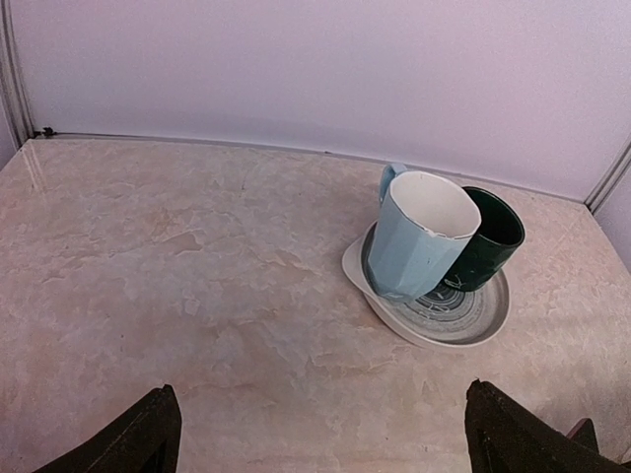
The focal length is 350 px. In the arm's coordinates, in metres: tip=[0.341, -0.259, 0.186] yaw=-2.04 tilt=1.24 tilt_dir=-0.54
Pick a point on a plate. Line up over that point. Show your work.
Plate: at (434, 329)
Spot straight below the gripper: (270, 469)
Gap right in the image ≈ 0.152 m
Gap up in the image ≈ 0.131 m
Image right, in the arm's axes = (cos(yaw), sin(yaw)) = (cos(-2.04), sin(-2.04)) = (-0.452, -0.892)
Image up, in the arm's axes = (-sin(yaw), cos(yaw)) = (0.892, -0.452)
Move = gap right * image right + gap up * image up = 0.152 * (-0.452, -0.892) + 0.131 * (0.892, -0.452) = (0.048, -0.195) m
Goal = tip + move = (0.341, -0.259) + (0.048, -0.195) = (0.389, -0.454) m
Length of the move = sqrt(0.048^2 + (-0.195)^2) = 0.201 m
Lined up already (within 0.02 m)? 0.201 >= 0.02, so no
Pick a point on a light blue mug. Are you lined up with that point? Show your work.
Light blue mug: at (420, 236)
Spot straight below the gripper: (270, 469)
Gap right in the image ≈ 0.093 m
Gap up in the image ≈ 0.149 m
Image right, in the arm's axes = (cos(yaw), sin(yaw)) = (cos(-2.04), sin(-2.04)) = (-0.452, -0.892)
Image up, in the arm's axes = (-sin(yaw), cos(yaw)) = (0.892, -0.452)
Move = gap right * image right + gap up * image up = 0.093 * (-0.452, -0.892) + 0.149 * (0.892, -0.452) = (0.091, -0.150) m
Goal = tip + move = (0.341, -0.259) + (0.091, -0.150) = (0.432, -0.409) m
Length of the move = sqrt(0.091^2 + (-0.150)^2) = 0.175 m
Lined up (within 0.02 m)? 0.175 >= 0.02, so no
